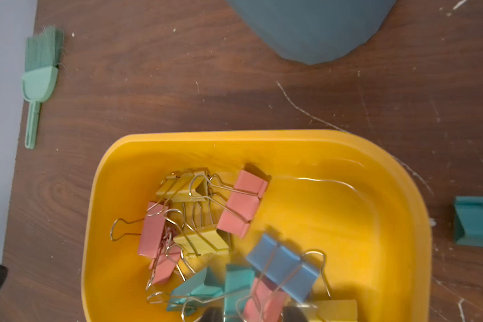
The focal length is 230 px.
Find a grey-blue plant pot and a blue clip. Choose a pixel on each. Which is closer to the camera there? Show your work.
Grey-blue plant pot: pixel (314, 22), depth ≈ 12.6 cm
Blue clip: pixel (287, 261), depth ≈ 17.7 cm
Compare the depths: 12.6 < 17.7
Closer to the camera: grey-blue plant pot
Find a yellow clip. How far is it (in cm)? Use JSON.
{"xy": [332, 318], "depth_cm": 15.3}
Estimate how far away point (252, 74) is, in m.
0.22
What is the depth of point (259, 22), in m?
0.13
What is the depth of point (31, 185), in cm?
41.1
